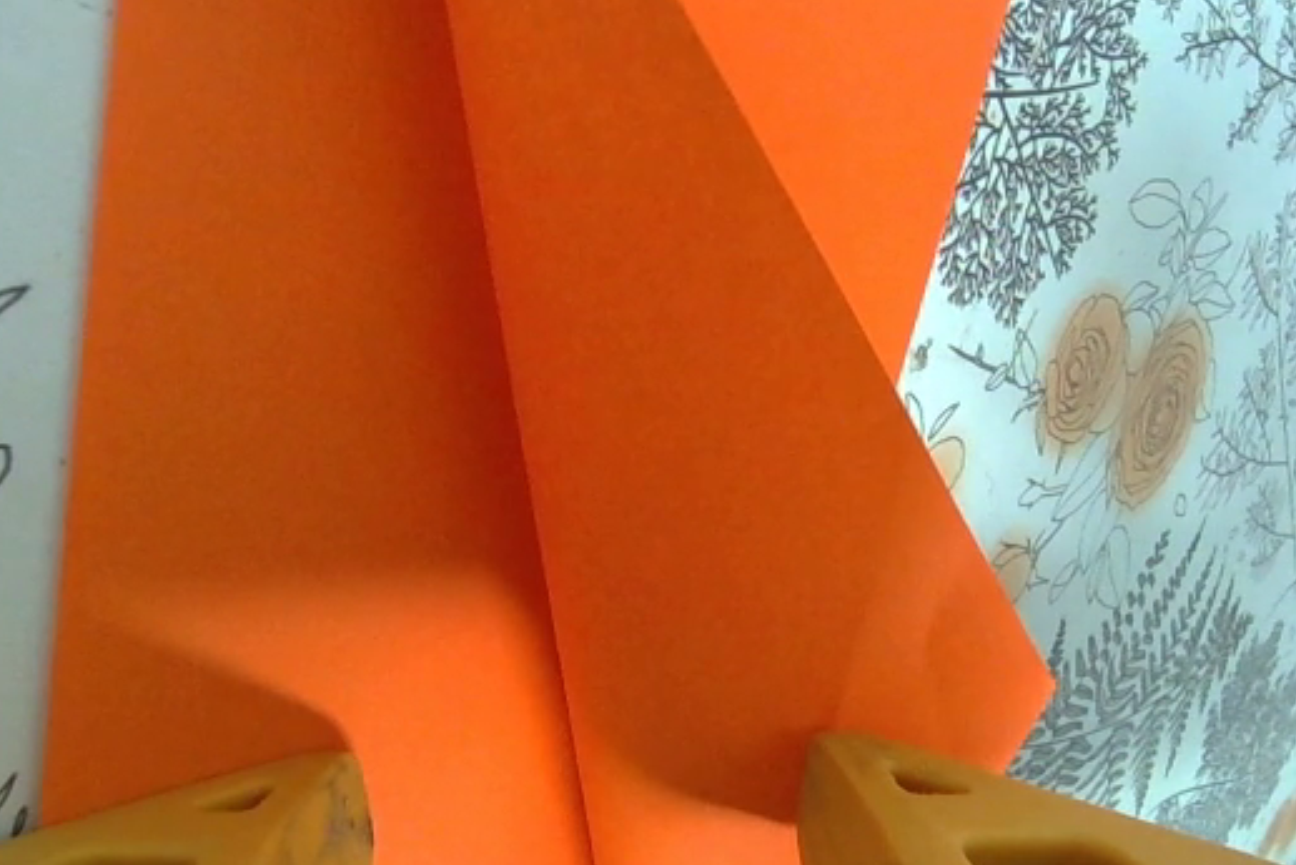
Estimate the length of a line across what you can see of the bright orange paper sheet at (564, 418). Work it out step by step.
Physical size ≈ 6.5 cm
Edges: (78, 418), (906, 418)
Apparent size = 906 − 78 = 828 px
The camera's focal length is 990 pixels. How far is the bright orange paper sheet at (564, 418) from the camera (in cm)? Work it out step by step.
Distance = focal length × physical size / apparent size = 990 × 6.5 / 828 = 7.8 cm
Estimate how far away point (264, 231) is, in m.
0.07
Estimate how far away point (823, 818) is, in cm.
8.7
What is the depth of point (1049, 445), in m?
0.17
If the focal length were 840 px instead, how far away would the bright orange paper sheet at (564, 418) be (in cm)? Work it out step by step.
Distance = focal length × physical size / apparent size = 840 × 6.5 / 828 = 6.6 cm
